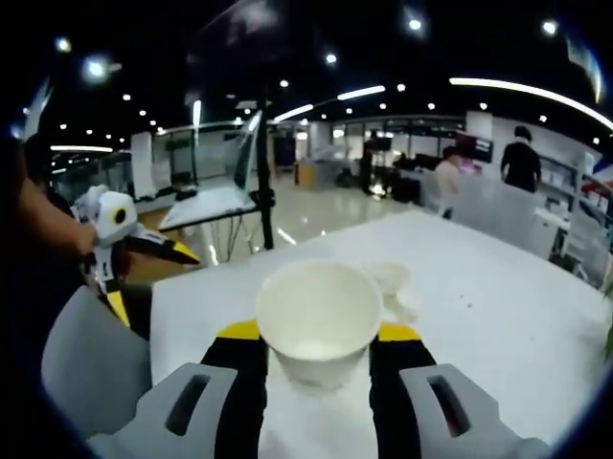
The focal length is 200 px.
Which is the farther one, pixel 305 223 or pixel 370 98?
pixel 370 98

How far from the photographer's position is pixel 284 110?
505.0 centimetres

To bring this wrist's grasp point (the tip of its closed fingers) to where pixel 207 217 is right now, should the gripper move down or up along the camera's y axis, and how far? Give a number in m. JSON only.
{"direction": "up", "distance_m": 0.092}

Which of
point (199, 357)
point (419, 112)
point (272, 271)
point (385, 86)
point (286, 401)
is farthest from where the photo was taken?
point (419, 112)

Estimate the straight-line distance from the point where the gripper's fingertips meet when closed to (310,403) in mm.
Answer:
178

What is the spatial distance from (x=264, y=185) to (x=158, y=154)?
6.593 meters

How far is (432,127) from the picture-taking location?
4.212 m

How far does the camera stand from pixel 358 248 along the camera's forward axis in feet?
2.010

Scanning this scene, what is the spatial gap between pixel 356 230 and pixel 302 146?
5255mm

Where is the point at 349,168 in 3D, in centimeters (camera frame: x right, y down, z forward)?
(90.3, -172.0, 525.7)

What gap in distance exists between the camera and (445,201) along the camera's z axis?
5.923ft

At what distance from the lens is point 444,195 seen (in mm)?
1817

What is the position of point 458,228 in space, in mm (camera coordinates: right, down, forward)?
(668, -20, 782)

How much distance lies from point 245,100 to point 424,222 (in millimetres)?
5290

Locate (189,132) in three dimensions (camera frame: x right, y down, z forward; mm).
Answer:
(-3828, -3027, 4719)

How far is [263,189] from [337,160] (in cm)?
494.3

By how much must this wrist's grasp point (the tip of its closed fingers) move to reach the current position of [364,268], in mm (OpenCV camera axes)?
(113, 37, 375)

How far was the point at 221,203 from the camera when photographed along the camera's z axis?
537 mm

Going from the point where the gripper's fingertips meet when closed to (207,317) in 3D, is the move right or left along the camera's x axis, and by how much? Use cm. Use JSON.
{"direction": "left", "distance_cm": 22.0}

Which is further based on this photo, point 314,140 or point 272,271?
point 314,140

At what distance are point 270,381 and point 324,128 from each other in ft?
19.096

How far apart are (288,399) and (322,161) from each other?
5401mm

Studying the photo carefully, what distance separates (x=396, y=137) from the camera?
4.872 metres

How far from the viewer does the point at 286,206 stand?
4.116 m

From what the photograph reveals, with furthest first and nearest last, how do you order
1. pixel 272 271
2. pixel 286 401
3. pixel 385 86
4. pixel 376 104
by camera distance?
pixel 376 104 → pixel 385 86 → pixel 272 271 → pixel 286 401

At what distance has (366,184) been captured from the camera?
5039 mm

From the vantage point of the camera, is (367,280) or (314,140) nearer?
(367,280)
